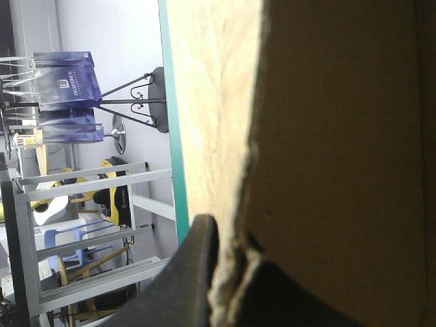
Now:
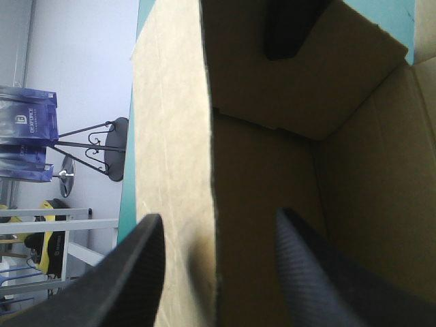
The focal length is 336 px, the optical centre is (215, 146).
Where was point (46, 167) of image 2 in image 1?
[97, 127]
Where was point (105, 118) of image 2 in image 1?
[142, 72]
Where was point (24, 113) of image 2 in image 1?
[65, 77]
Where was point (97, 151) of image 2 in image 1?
[141, 105]
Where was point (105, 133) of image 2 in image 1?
[146, 86]
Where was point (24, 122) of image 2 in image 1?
[67, 86]
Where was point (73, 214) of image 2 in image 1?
[131, 168]
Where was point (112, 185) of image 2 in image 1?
[161, 137]
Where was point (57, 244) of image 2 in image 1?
[122, 198]
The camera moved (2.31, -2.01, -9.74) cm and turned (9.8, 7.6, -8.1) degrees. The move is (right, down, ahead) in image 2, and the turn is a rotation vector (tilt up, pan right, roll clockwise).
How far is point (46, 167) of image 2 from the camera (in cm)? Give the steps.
Same point in image 1: (97, 127)
Lens distortion: small
Without the rotation = (97, 127) rotated by (-9.8, -7.6, 8.1) degrees = (44, 164)
Shift in y = 164 - 167 = -3 px, too small to triangulate
Depth by eye ≈ 320.1 cm
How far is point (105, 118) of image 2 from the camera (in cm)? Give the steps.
Same point in image 1: (142, 72)
Lens distortion: small
Without the rotation = (142, 72) rotated by (-9.8, -7.6, 8.1) degrees = (104, 116)
Shift in y = 116 - 118 = -2 px, too small to triangulate
Depth by eye ≈ 339.7 cm
